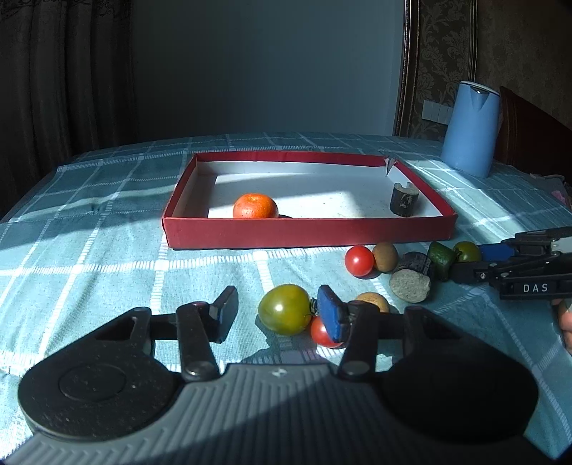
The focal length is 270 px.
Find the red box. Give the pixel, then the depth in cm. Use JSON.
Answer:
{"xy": [307, 233], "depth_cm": 24.1}

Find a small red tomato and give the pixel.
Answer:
[322, 333]

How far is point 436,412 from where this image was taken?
3.9 centimetres

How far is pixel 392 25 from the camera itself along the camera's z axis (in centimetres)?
85.3

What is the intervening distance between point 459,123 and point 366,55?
0.658 meters

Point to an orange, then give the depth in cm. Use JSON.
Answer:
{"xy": [256, 207], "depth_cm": 24.8}

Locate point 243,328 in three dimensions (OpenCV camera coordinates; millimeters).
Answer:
(-24, 69, 172)

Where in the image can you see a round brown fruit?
(374,300)

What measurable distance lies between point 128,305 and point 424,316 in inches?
7.65

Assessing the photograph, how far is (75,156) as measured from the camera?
530 mm

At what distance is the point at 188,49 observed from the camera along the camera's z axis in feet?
3.107

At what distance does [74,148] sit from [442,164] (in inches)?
45.42

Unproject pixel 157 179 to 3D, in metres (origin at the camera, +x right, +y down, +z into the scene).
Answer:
(-0.186, -0.073, 0.373)

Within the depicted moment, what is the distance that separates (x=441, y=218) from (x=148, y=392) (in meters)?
0.295

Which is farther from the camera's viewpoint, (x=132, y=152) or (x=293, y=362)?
(x=132, y=152)

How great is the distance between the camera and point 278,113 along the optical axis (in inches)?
43.88

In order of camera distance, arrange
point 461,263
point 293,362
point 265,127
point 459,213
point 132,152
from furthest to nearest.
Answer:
point 265,127 → point 132,152 → point 459,213 → point 461,263 → point 293,362

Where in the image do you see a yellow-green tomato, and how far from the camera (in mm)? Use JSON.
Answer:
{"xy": [286, 309], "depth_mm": 158}

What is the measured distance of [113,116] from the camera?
931 millimetres

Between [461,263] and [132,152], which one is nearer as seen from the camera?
[461,263]

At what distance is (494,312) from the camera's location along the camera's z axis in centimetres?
16.9

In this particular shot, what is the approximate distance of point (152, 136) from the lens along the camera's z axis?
1155 millimetres

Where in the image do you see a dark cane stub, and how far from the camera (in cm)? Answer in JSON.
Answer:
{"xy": [404, 200], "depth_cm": 30.2}
